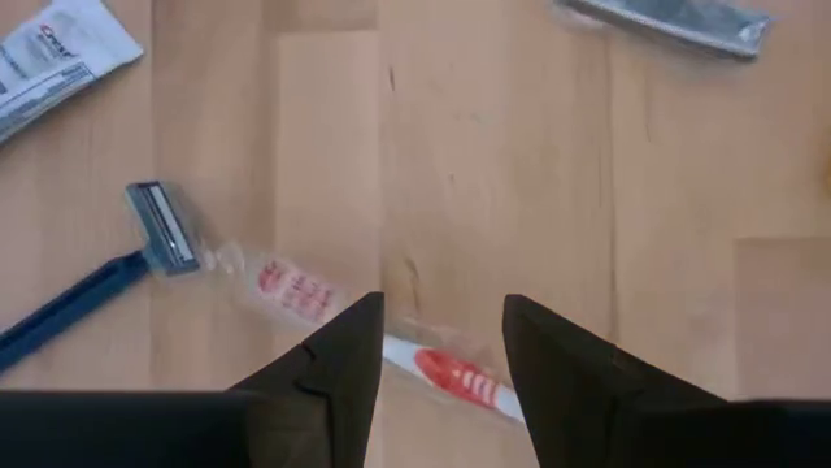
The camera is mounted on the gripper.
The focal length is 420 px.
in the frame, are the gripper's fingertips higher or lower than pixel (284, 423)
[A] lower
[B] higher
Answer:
[B]
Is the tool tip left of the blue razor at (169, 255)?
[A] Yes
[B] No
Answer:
[B]
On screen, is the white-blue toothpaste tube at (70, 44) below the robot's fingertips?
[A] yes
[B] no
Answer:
[B]
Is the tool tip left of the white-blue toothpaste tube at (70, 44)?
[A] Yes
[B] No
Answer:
[B]
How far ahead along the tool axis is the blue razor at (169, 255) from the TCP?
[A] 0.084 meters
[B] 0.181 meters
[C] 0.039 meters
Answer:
[C]
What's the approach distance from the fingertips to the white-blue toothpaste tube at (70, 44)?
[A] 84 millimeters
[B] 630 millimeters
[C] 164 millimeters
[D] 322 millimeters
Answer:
[A]
